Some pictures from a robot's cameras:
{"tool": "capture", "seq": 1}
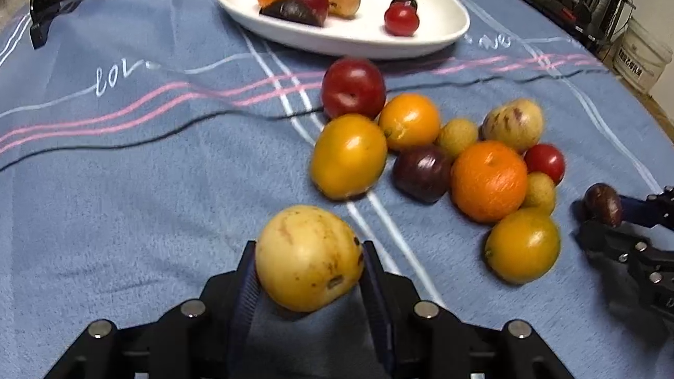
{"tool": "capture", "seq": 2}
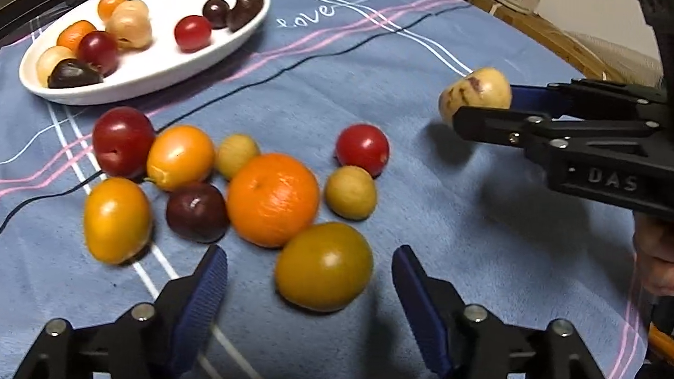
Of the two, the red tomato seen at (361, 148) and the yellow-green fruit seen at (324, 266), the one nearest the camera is the yellow-green fruit.
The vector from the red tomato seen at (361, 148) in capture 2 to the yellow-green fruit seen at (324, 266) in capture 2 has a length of 3 inches.
